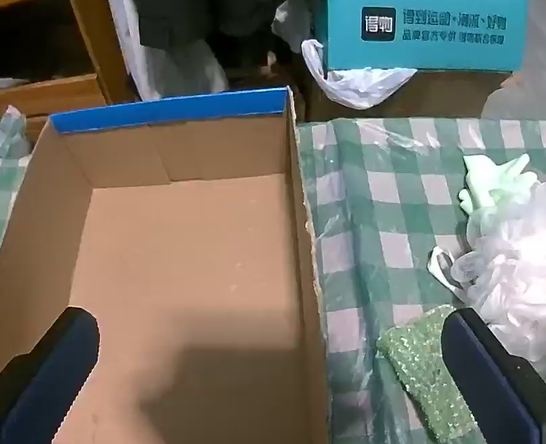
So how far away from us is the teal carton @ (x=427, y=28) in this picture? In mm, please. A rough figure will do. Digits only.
537
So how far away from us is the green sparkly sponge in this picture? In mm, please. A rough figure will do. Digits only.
289
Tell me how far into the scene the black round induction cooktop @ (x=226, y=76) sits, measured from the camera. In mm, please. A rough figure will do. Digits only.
black round induction cooktop not found
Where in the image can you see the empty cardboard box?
(x=176, y=276)
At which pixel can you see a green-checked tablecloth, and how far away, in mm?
(x=379, y=167), 404 millimeters
